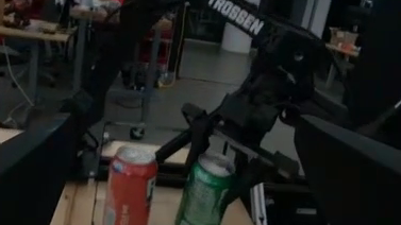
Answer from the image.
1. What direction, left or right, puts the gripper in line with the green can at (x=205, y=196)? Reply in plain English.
For alignment with the green can at (x=205, y=196), the direction of travel is right.
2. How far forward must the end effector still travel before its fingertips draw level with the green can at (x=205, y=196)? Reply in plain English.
The forward distance from the fingertips along the approach axis to the green can at (x=205, y=196) is 0.287m.
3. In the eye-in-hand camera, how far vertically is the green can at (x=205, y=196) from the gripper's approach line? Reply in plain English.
In the tool frame, the up-or-down offset from the tool line to the green can at (x=205, y=196) is 0.265m down.
